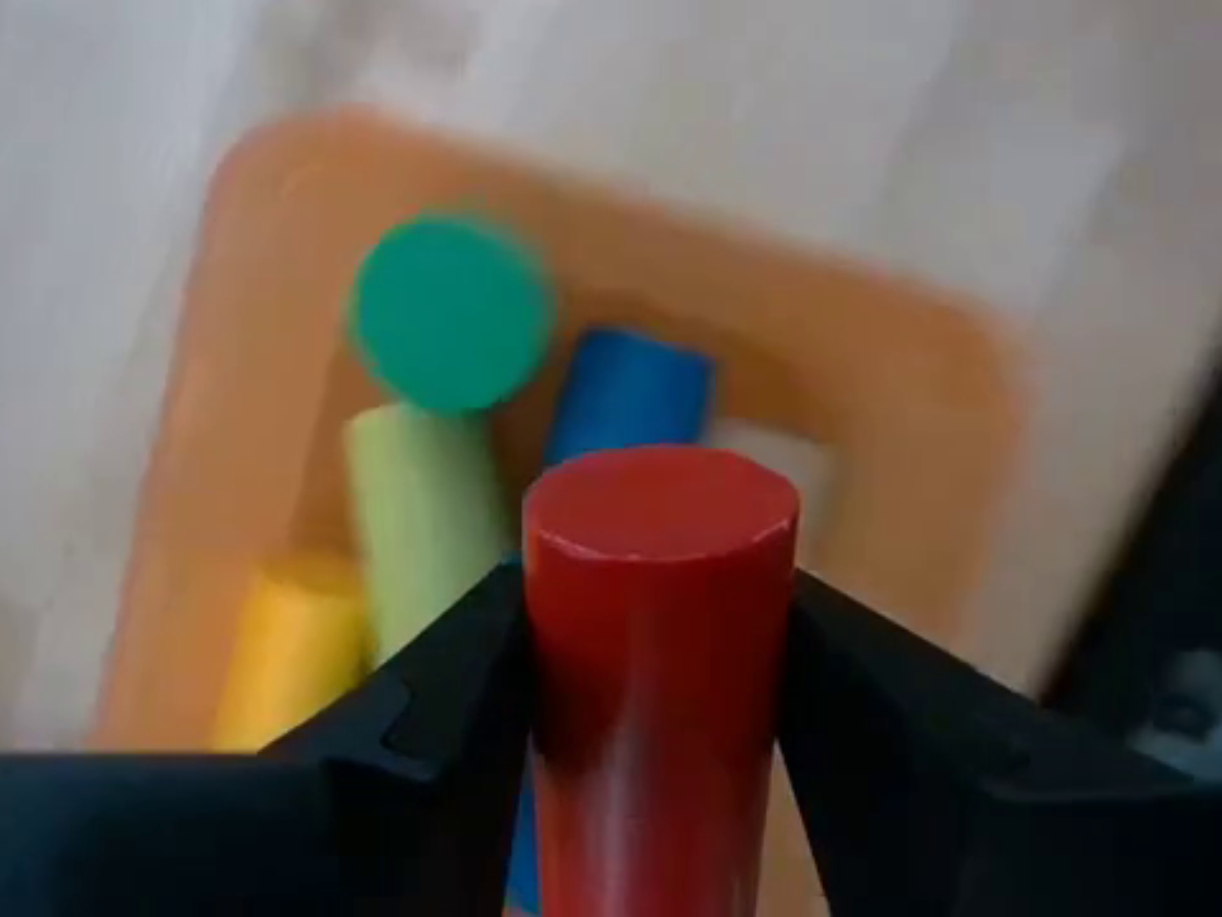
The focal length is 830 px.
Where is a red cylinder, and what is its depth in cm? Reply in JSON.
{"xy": [655, 635], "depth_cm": 7.6}
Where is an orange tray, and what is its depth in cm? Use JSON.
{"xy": [248, 332], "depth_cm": 18.4}
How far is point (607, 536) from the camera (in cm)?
7.7
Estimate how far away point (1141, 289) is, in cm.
19.4
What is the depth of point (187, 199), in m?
0.18
